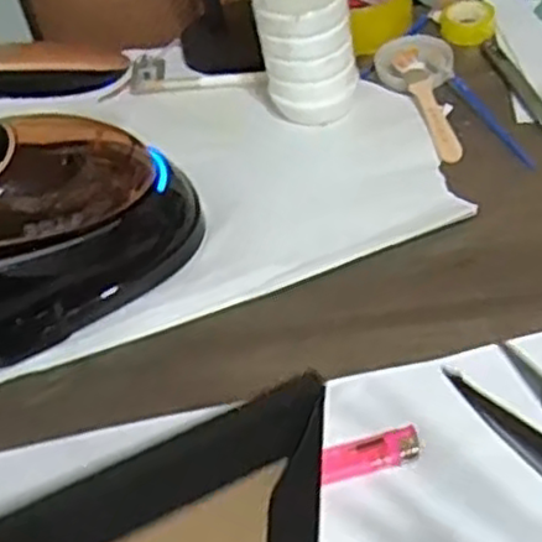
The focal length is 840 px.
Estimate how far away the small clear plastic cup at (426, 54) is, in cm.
77.8
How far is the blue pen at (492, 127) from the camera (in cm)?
71.3
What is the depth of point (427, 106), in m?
0.736
